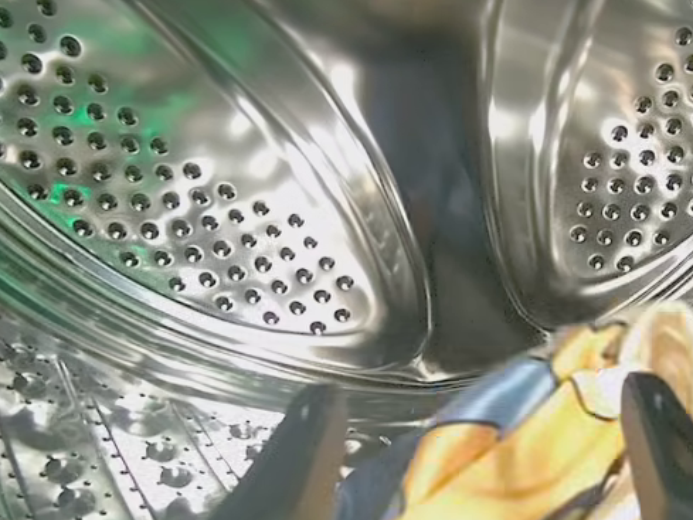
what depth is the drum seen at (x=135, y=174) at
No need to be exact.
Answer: ~16 inches
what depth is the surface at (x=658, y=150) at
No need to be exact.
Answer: ~14 inches
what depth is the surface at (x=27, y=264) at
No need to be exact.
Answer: ~16 inches
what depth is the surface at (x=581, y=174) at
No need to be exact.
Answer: ~14 inches
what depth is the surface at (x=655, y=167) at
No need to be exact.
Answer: ~14 inches
